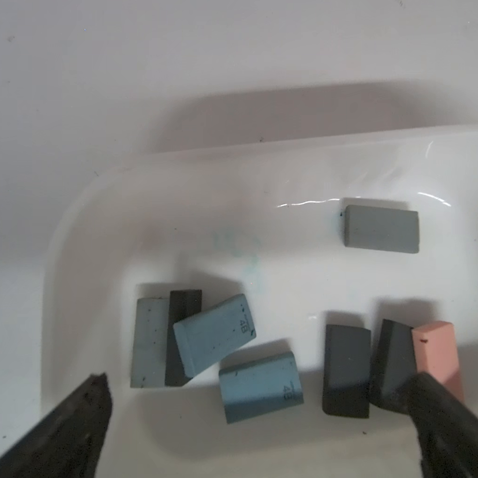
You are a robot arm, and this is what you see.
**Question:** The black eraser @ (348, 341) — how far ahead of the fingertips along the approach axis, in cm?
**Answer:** Around 6.8 centimeters forward.

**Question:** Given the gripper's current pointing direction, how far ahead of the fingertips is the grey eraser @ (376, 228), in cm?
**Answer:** About 10.7 centimeters along the axis.

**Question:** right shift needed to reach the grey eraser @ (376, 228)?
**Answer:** yes

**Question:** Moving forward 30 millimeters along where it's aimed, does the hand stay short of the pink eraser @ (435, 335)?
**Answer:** yes

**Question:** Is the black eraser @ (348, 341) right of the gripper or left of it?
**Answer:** Easy: right.

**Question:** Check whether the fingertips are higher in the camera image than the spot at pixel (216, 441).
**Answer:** Yes.

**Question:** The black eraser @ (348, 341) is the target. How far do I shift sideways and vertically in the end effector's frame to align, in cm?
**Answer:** The gripper should go 5.4 centimeters to the right and 5.8 centimeters down.

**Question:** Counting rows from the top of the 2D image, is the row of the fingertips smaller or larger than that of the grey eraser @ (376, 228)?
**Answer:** The row number is larger for the fingertips.

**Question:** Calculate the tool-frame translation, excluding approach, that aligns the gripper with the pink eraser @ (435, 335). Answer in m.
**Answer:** The alignment correction needed for the pink eraser @ (435, 335) in gripper coordinates is 0.102 meters to the right and 0.051 meters down.

